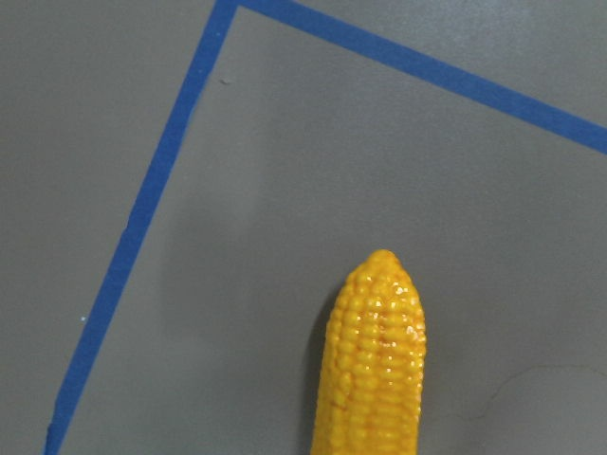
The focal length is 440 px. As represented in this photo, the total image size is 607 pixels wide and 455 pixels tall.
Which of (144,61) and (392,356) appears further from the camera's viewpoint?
(144,61)

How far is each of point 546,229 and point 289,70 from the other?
0.131m

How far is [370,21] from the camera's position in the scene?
18.8 centimetres

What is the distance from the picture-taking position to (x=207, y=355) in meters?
0.197

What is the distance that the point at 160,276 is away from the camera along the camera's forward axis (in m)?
0.196

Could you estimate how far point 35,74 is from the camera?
194mm

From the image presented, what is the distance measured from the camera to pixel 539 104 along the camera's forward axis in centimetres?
18.7

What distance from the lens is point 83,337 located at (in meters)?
0.199

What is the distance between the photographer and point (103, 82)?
0.193m

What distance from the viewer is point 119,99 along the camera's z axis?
0.633ft

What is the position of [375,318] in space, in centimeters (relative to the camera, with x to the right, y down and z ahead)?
(2.6, 3.4, 15.9)

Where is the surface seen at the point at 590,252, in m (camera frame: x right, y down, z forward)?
(0.124, 0.012, 0.189)

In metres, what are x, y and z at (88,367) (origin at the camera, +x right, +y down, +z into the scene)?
(-0.098, 0.065, 0.199)

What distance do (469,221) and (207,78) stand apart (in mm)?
130

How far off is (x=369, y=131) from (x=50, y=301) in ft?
0.533

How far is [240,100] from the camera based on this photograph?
19.1cm

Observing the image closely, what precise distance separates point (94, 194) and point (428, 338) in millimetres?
162

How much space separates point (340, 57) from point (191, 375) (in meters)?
0.156

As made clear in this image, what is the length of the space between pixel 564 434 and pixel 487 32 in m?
0.179

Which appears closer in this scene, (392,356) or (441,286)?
(392,356)
